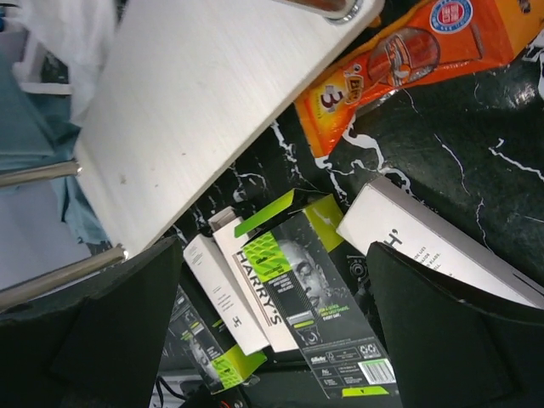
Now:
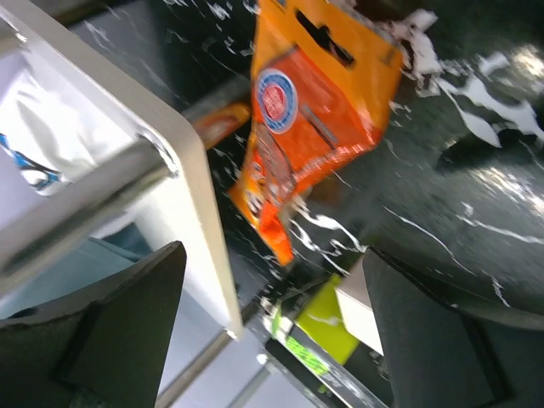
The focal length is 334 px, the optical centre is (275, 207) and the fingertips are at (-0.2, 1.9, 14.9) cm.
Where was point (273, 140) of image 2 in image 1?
[431, 38]
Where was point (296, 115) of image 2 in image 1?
[464, 26]
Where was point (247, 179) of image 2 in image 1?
[337, 76]
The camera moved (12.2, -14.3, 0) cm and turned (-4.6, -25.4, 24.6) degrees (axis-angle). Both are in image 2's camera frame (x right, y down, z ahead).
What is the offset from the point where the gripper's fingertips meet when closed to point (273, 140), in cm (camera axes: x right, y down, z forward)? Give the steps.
In image 1: (431, 38)
Lens distortion: small
With the camera's turn undone = (431, 38) rotated by (4.6, 25.4, -24.6) degrees = (542, -173)
Shift in y = -173 - 140 = -313 px
Pixels from centre = -173 - 207 = -380 px
Depth = (focal length * move down - pixels from centre * move ahead) / shift = (334 * (-14.3) - (-380) * 0) / (-313) = (-4776.2 - 0) / (-313) = -4776.2 / (-313) = 15.3 cm
Right of the camera = (x - centre x) * depth / focal length = (273 - 275) * 15.3 / 334 = -0.1 cm
Down from the camera = (y - centre y) * depth / focal length = (140 - 207) * 15.3 / 334 = -3.1 cm
From the fingertips = (right, down, depth) - fingertips = (-0.1, -3.1, 15.3) - (-0.2, 1.9, 14.9) = (0.1, -5.0, 0.4) cm
Would closing now pinch that exact spot? no
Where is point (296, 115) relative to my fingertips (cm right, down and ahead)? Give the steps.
In image 1: (464, 26)
Lens distortion: small
With the camera's turn undone = (464, 26) rotated by (4.6, 25.4, -24.6) degrees = (592, -232)
Shift in y = -232 - 115 = -347 px
Pixels from centre = -232 - 207 = -439 px
Depth = (focal length * move down - pixels from centre * move ahead) / shift = (334 * (-14.3) - (-439) * 0) / (-347) = (-4776.2 - 0) / (-347) = -4776.2 / (-347) = 13.8 cm
Right of the camera = (x - centre x) * depth / focal length = (296 - 275) * 13.8 / 334 = 0.9 cm
Down from the camera = (y - centre y) * depth / focal length = (115 - 207) * 13.8 / 334 = -3.8 cm
From the fingertips = (right, down, depth) - fingertips = (0.9, -3.8, 13.8) - (-0.2, 1.9, 14.9) = (1.1, -5.7, -1.1) cm
Would closing now pinch that exact spot? no
